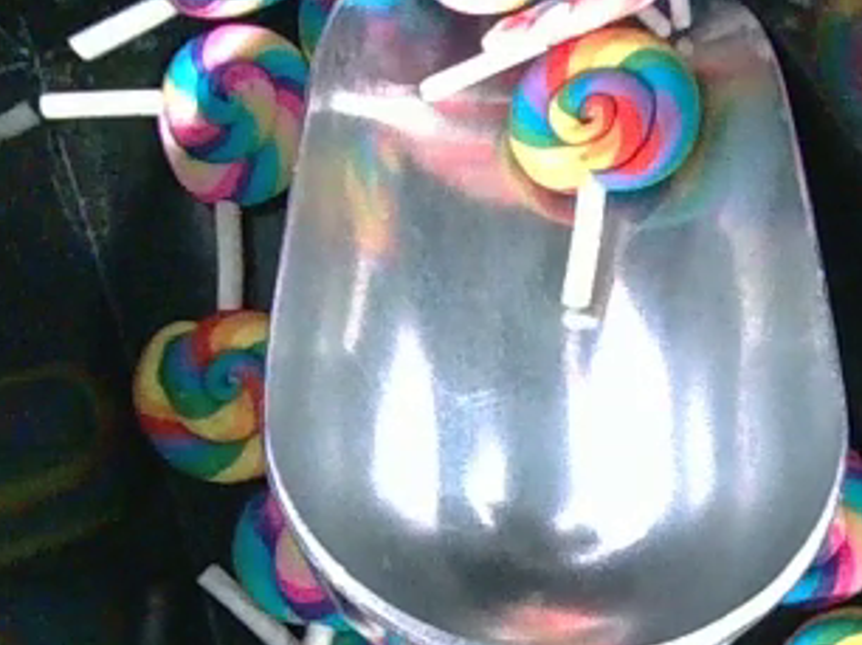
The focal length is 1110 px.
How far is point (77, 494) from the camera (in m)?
0.133
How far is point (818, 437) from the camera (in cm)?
10.7
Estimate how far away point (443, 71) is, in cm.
12.3
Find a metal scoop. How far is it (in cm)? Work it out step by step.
Position in the image: (550, 511)
Opposite edges: (298, 537), (807, 565)
Size in pixels = sqrt((807 - 298)^2 + (565 - 537)^2) = 510 px
Actual size: about 4.7 cm
Distance from the camera = focal length * actual size / size in pixels = 1110 * 4.7 / 510 = 10.2 cm
